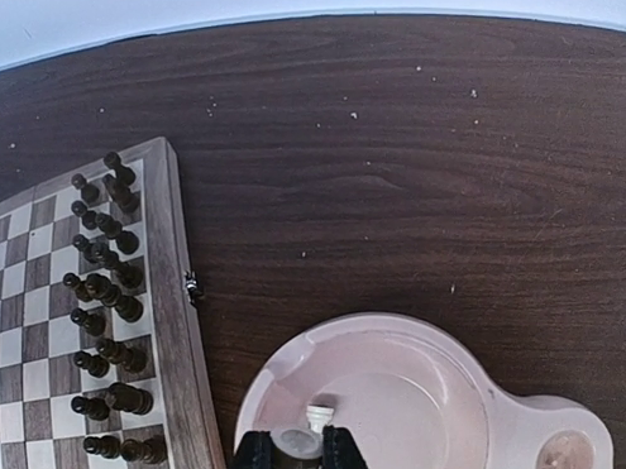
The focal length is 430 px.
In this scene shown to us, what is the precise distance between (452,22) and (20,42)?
2.091ft

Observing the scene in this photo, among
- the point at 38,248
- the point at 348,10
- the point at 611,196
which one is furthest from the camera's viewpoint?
the point at 348,10

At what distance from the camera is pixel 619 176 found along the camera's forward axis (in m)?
0.29

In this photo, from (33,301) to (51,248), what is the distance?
0.158ft

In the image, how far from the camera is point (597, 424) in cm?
17.6

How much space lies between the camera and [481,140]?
33.1 centimetres

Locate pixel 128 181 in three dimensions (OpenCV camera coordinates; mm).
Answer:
(-152, -43, 329)

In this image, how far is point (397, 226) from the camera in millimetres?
306

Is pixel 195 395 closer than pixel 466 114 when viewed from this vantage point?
Yes

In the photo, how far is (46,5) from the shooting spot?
471 mm

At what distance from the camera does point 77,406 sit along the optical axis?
0.22 meters

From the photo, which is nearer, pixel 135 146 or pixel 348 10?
pixel 135 146

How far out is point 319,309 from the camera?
0.935 ft

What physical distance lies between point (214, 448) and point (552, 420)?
7.50 inches

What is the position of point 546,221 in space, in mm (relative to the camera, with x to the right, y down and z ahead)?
(175, -8, 289)

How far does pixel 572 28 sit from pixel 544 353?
0.37m

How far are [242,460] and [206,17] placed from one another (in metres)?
0.54

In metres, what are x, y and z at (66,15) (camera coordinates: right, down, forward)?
(-0.352, -0.314, 0.489)

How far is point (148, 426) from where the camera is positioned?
23.6 centimetres

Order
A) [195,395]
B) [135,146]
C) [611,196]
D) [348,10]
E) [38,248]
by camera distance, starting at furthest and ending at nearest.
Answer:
[348,10] → [135,146] → [38,248] → [611,196] → [195,395]

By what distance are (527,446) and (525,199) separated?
0.19 metres

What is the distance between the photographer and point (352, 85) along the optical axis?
1.251 feet
